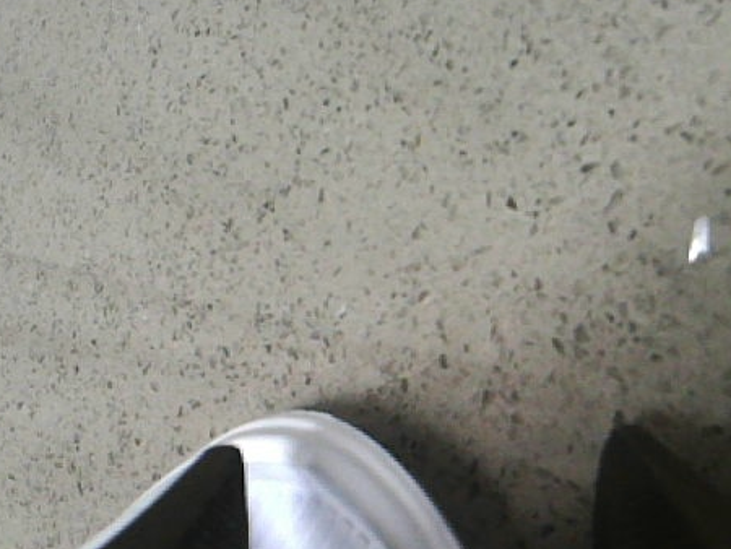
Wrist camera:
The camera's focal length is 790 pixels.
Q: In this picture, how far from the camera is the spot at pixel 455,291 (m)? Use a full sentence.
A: The depth at the spot at pixel 455,291 is 0.16 metres.
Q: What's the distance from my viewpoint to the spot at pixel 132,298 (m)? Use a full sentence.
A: From where the picture was taken, the spot at pixel 132,298 is about 0.23 metres away.
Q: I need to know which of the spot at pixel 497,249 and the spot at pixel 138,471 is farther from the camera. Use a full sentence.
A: In terms of distance to the camera, between the spot at pixel 497,249 and the spot at pixel 138,471 the larger belongs to the spot at pixel 138,471.
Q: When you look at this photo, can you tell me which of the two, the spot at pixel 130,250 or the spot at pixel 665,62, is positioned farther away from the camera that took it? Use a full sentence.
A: Of the spot at pixel 130,250 and the spot at pixel 665,62, the one farther from the camera is the spot at pixel 130,250.
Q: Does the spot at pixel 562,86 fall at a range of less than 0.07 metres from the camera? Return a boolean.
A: false
